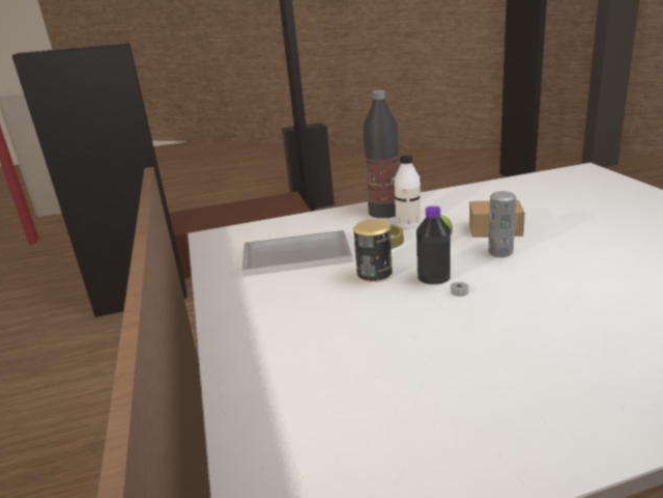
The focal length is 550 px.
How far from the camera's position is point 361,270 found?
1.112 meters

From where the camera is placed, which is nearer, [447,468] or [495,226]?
[447,468]

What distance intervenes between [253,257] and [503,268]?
0.551 m

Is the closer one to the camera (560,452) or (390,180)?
(560,452)

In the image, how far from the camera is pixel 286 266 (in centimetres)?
119.1

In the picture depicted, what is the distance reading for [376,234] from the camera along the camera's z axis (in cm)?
106.6

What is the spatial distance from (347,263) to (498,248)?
0.324 m

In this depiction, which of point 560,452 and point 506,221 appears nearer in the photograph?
point 560,452

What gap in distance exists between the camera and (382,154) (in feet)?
4.414

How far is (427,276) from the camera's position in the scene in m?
1.078

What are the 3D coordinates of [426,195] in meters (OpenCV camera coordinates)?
(0.267, -0.150, 1.544)

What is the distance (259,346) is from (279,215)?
184.7 centimetres

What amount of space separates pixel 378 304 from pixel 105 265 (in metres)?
1.711

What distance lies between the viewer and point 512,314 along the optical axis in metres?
0.957

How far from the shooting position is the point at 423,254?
106.4cm

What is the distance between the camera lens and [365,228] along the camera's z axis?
3.561 ft

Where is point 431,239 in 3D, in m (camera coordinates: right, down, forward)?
(0.190, -0.019, 1.040)

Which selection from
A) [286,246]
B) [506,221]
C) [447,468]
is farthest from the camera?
[286,246]

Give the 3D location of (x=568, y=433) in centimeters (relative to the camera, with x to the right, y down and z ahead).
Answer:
(30.5, 23.7, 69.7)

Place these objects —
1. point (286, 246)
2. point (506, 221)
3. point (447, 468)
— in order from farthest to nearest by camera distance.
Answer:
point (286, 246) → point (506, 221) → point (447, 468)

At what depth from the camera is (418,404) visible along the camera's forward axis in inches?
30.58

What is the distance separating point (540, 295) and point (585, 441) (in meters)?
0.368

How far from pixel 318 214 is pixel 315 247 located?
0.219m
